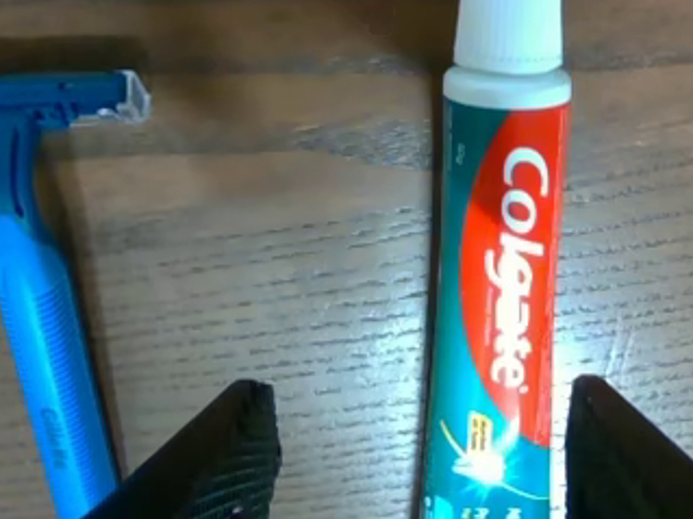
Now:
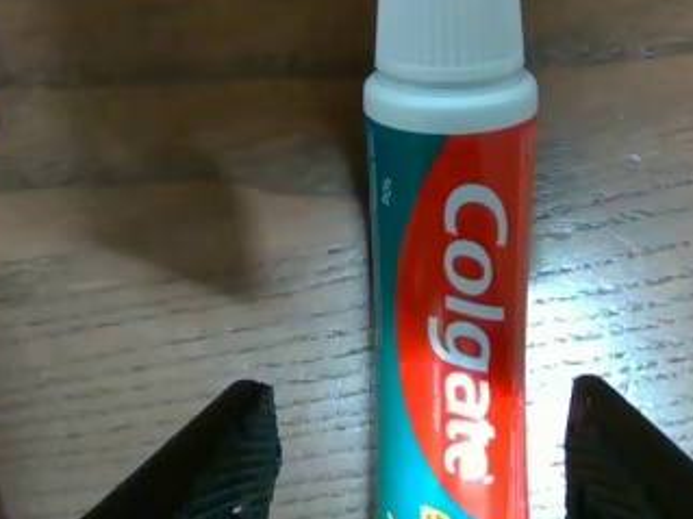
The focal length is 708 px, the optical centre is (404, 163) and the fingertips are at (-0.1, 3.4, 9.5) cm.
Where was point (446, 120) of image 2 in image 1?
[508, 99]
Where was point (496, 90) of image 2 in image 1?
[544, 80]
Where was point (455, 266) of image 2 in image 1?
[509, 209]
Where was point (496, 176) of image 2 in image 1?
[542, 143]
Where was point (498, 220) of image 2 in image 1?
[542, 176]
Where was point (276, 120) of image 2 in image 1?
[369, 104]
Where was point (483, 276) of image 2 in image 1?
[529, 218]
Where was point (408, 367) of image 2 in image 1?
[467, 292]
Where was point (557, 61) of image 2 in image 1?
[580, 67]
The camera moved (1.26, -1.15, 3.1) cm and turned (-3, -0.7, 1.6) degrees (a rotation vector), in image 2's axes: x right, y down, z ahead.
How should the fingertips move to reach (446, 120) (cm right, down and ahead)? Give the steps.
In image 1: (508, 99)
Lens distortion: small
Without the rotation = (508, 99) rotated by (3, 0.7, -1.6) degrees = (515, 58)
Shift in x = 515 - 446 = 69 px
Pixels from centre = 515 - 404 = 111 px
Depth = (focal length * move right - pixels from centre * move ahead) / shift = (708 * 1.26 - 111 * 3.1) / 69 = (892.08 - 344.1) / 69 = 547.98 / 69 = 7.9 cm
Right of the camera = (x - centre x) * depth / focal length = (446 - 404) * 7.9 / 708 = 0.5 cm
Down from the camera = (y - centre y) * depth / focal length = (120 - 163) * 7.9 / 708 = -0.5 cm
From the fingertips = (right, down, depth) - fingertips = (0.5, -0.5, 7.9) - (-0.1, 3.4, 9.5) = (0.6, -3.9, -1.6) cm
Would the fingertips close on that exact spot? no
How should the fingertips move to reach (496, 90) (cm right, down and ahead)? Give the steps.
In image 1: (544, 80)
Lens distortion: small
Without the rotation = (544, 80) rotated by (3, 0.7, -1.6) degrees = (551, 38)
Shift in x = 551 - 496 = 55 px
Pixels from centre = 551 - 404 = 147 px
Depth = (focal length * move right - pixels from centre * move ahead) / shift = (708 * 1.26 - 147 * 3.1) / 55 = (892.08 - 455.7) / 55 = 436.38 / 55 = 7.9 cm
Right of the camera = (x - centre x) * depth / focal length = (496 - 404) * 7.9 / 708 = 1.0 cm
Down from the camera = (y - centre y) * depth / focal length = (90 - 163) * 7.9 / 708 = -0.8 cm
From the fingertips = (right, down, depth) - fingertips = (1.0, -0.8, 7.9) - (-0.1, 3.4, 9.5) = (1.1, -4.2, -1.6) cm
Would the fingertips close on that exact spot? no
